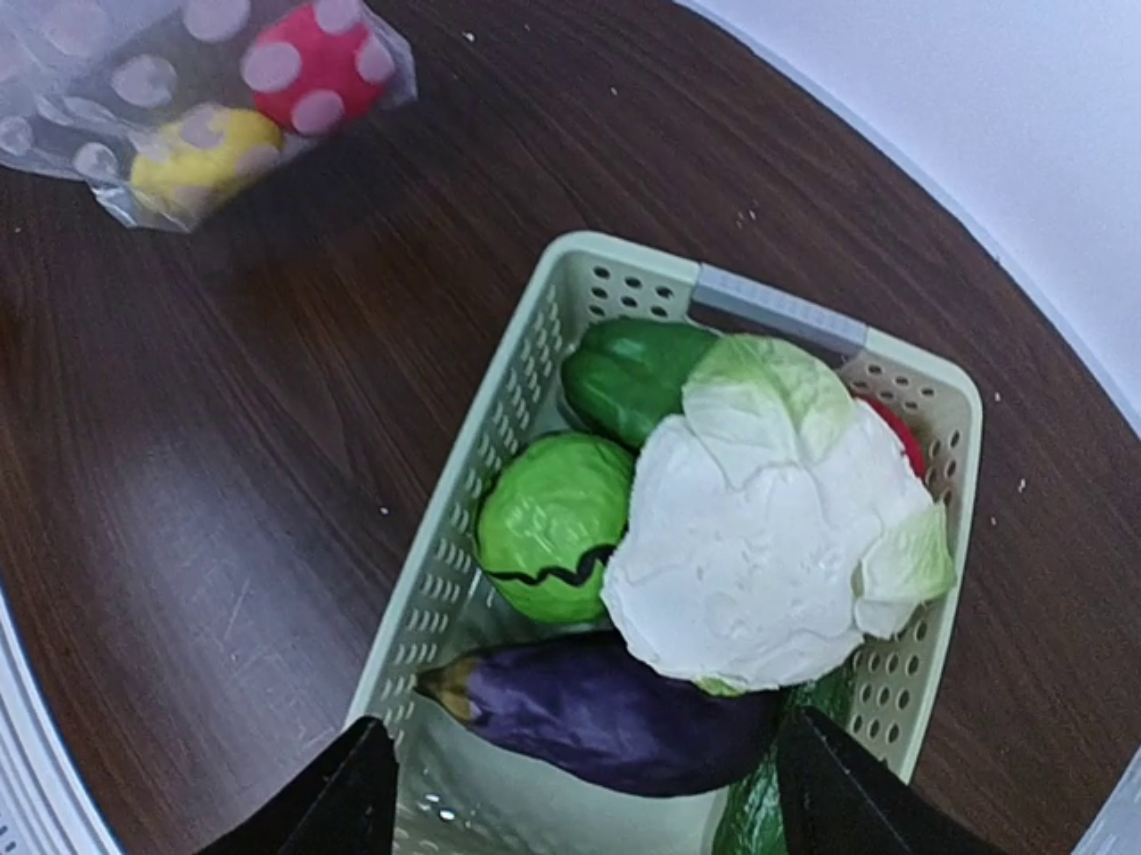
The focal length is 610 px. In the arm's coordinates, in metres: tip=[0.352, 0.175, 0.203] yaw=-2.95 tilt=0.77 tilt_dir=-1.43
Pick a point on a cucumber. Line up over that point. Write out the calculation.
Cucumber: pixel (760, 809)
Going straight down, the gripper lands at: (575, 689)
Offset right in the image ≈ 0.079 m
Offset up in the image ≈ -0.063 m
Image right, in the arm's axes = (cos(yaw), sin(yaw)) = (cos(-2.95), sin(-2.95)) = (-0.982, -0.190)
Image up, in the arm's axes = (-sin(yaw), cos(yaw)) = (0.190, -0.982)
Move = offset right × image right + offset up × image up = 0.079 × (-0.982, -0.190) + (-0.063) × (0.190, -0.982) = (-0.090, 0.047) m
Target = tip + move = (0.352, 0.175) + (-0.090, 0.047) = (0.262, 0.222) m
Distance to move = √((-0.090)² + 0.047²) = 0.102 m
Already lined up (within 0.02 m)? 0.102 ≥ 0.02, so no
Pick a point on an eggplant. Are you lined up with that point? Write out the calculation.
Eggplant: pixel (598, 715)
Going straight down, the gripper lands at: (575, 689)
Offset right in the image ≈ 0.007 m
Offset up in the image ≈ -0.010 m
Image right, in the arm's axes = (cos(yaw), sin(yaw)) = (cos(-2.95), sin(-2.95)) = (-0.982, -0.190)
Image up, in the arm's axes = (-sin(yaw), cos(yaw)) = (0.190, -0.982)
Move = offset right × image right + offset up × image up = 0.007 × (-0.982, -0.190) + (-0.010) × (0.190, -0.982) = (-0.009, 0.008) m
Target = tip + move = (0.352, 0.175) + (-0.009, 0.008) = (0.343, 0.183) m
Distance to move = √((-0.009)² + 0.008²) = 0.012 m
Lined up (within 0.02 m)? 0.012 < 0.02, so yes
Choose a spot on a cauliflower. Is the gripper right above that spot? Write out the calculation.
Cauliflower: pixel (758, 554)
Going straight down, the gripper lands at: (575, 689)
Offset right in the image ≈ 0.055 m
Offset up in the image ≈ 0.042 m
Image right, in the arm's axes = (cos(yaw), sin(yaw)) = (cos(-2.95), sin(-2.95)) = (-0.982, -0.190)
Image up, in the arm's axes = (-sin(yaw), cos(yaw)) = (0.190, -0.982)
Move = offset right × image right + offset up × image up = 0.055 × (-0.982, -0.190) + 0.042 × (0.190, -0.982) = (-0.046, -0.052) m
Target = tip + move = (0.352, 0.175) + (-0.046, -0.052) = (0.306, 0.123) m
Distance to move = √((-0.046)² + (-0.052)²) = 0.069 m
Lined up (within 0.02 m)? 0.069 ≥ 0.02, so no
